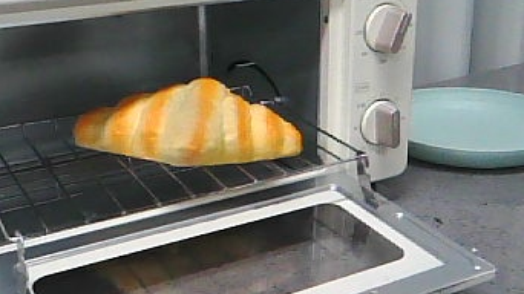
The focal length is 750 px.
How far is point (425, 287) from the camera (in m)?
0.441
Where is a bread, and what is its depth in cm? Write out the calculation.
Pixel: (189, 124)
Opposite edges: (77, 121), (287, 121)
Size in the image = 287 − 77 = 210 px
Real size ≈ 14.5 cm
Distance from the camera = focal length × real size ÷ size in the image = 750 × 14.5 ÷ 210 = 51.8 cm
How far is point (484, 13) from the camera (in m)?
1.011
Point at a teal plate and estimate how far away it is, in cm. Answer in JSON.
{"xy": [465, 127], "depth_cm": 78.3}
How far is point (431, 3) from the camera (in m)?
0.960
